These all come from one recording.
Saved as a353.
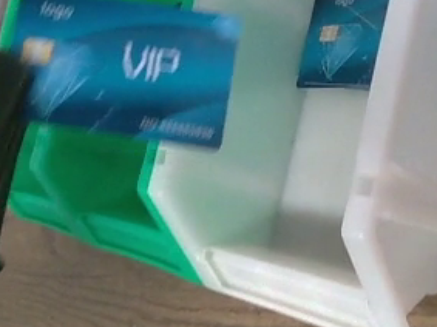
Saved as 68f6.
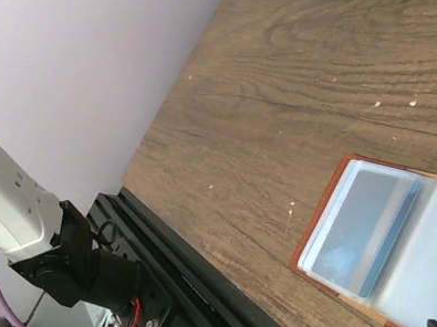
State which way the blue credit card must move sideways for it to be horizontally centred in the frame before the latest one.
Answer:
right
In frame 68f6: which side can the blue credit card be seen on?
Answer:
right
